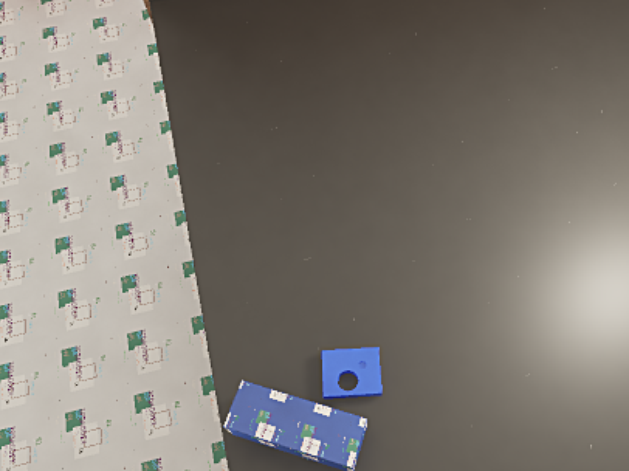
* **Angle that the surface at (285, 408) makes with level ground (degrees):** 0
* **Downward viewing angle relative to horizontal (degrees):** 61
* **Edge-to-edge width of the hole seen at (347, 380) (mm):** 27
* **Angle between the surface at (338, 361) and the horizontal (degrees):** 0
